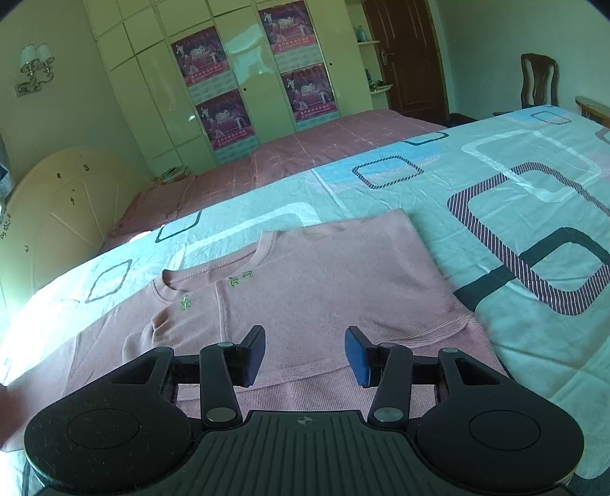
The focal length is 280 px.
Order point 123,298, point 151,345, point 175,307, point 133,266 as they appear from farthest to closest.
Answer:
point 133,266
point 123,298
point 175,307
point 151,345

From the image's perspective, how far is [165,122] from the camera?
6.571 feet

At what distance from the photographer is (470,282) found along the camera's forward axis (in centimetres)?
25.4

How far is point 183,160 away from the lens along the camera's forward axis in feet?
7.368

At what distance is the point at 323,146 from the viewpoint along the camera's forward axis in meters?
1.395

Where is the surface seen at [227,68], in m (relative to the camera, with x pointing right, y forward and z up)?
(-0.637, 1.857, 1.591)

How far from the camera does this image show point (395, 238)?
32.2cm

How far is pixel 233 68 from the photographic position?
6.142 feet

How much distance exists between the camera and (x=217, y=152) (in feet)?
7.450

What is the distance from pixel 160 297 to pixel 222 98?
7.282 feet

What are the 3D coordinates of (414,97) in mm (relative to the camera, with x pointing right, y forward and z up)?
(1243, 2669, 1890)

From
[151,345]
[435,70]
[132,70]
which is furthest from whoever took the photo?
[435,70]

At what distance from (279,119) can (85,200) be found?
65.72 inches

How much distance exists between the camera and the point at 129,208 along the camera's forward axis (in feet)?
5.330

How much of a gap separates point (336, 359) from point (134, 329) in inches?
11.19

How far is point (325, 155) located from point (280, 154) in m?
0.306

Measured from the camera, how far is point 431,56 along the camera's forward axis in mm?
2392

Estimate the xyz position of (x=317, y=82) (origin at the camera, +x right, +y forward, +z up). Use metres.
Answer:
(0.100, 2.078, 1.540)

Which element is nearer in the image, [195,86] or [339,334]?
[339,334]

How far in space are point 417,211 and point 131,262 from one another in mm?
528

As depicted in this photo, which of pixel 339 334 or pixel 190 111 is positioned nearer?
pixel 339 334

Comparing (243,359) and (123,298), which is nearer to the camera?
(243,359)

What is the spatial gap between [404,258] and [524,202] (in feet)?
0.720
